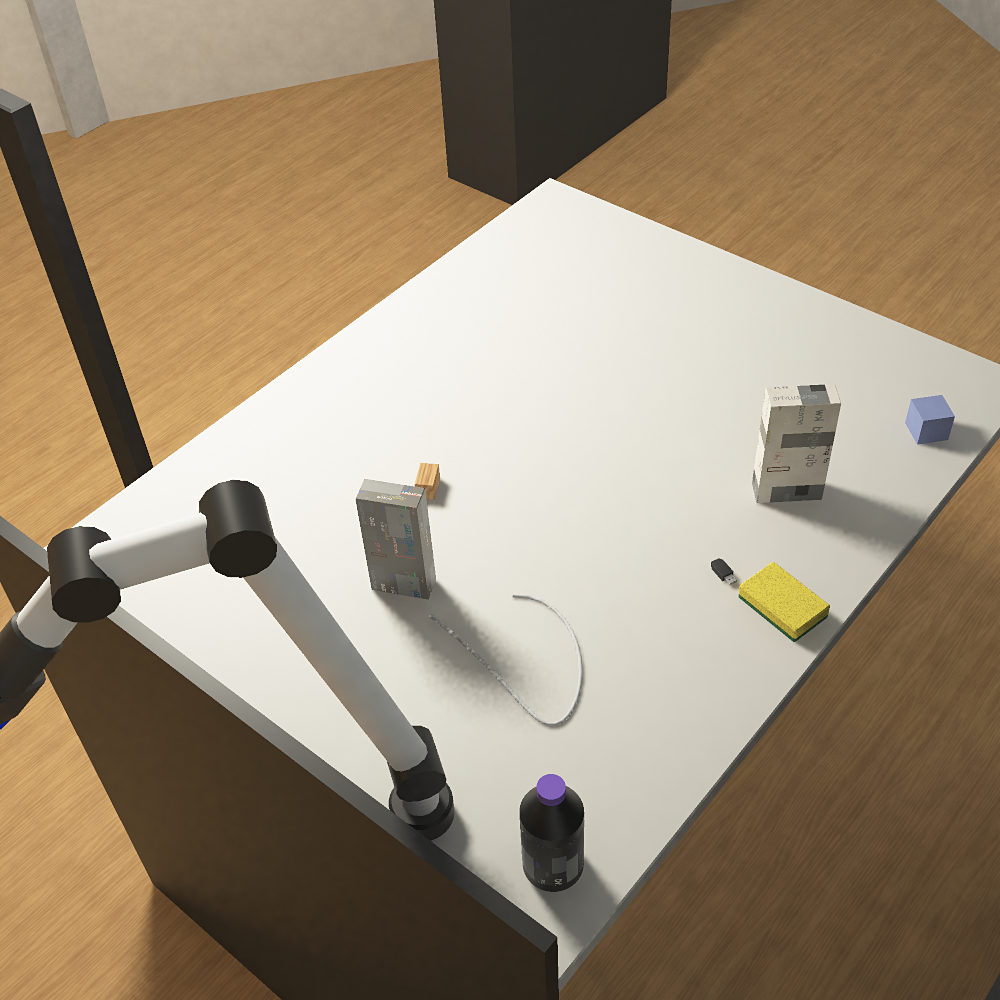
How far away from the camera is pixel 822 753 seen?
2.566 m

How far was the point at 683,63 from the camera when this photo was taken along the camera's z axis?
4.471 meters

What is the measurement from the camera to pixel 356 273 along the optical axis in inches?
146.46

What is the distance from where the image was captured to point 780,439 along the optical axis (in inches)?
67.55

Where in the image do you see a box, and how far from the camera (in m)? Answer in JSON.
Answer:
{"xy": [396, 538], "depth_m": 1.634}

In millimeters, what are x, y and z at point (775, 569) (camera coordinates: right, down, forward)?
(361, 91, 1690)

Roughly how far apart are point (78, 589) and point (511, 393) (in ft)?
3.327

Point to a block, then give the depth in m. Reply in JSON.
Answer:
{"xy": [929, 419], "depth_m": 1.839}

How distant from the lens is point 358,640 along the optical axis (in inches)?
65.74

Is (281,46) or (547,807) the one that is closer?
(547,807)

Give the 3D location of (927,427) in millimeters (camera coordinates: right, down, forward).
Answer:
(613, -104, 1849)

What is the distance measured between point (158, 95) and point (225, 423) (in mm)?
2795

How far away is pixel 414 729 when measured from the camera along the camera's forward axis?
1411 mm

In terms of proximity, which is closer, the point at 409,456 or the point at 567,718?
the point at 567,718

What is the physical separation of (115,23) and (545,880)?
11.812 feet

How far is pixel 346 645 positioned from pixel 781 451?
760 millimetres

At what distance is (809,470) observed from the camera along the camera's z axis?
176.1 cm

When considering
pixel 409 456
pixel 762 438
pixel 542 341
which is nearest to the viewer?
pixel 762 438

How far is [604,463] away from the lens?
187.2 centimetres
